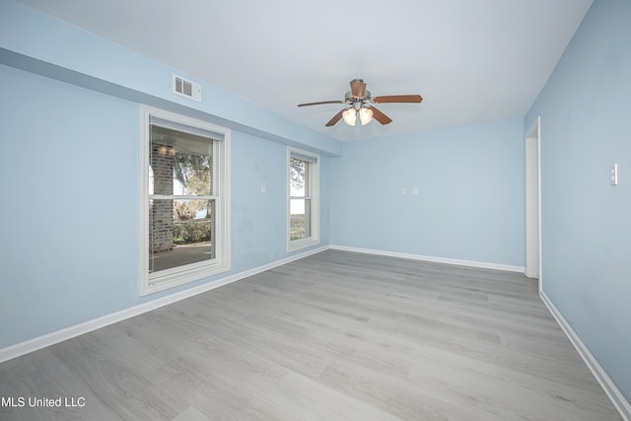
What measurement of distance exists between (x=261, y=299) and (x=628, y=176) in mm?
3131

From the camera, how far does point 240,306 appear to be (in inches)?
110

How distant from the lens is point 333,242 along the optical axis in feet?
19.9

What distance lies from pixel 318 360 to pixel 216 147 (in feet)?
9.97

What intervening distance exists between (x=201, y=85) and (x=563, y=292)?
4.23 m

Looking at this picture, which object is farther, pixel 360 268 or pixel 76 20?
pixel 360 268

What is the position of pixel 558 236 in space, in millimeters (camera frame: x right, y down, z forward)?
(2340, 247, 2387)

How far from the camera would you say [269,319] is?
97.6 inches

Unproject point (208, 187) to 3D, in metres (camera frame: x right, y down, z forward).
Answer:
(-1.52, -0.32, 3.52)

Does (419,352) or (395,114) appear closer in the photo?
(419,352)

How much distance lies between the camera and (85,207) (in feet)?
7.39

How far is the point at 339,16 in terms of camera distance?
1.85m

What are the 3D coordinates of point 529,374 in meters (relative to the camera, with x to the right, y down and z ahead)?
(1.45, 1.11, 1.68)

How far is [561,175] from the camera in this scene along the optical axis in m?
2.31

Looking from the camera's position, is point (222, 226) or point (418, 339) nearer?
point (418, 339)

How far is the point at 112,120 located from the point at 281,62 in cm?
175

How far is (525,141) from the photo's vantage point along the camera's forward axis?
152 inches

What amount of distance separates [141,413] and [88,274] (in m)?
1.52

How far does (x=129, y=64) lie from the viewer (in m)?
2.26

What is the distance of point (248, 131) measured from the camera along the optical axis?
372cm

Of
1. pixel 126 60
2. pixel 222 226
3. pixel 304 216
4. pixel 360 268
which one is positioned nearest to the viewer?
pixel 126 60

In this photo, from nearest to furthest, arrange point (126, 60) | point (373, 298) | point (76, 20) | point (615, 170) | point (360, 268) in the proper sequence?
point (615, 170), point (76, 20), point (126, 60), point (373, 298), point (360, 268)

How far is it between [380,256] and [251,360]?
3.86 meters
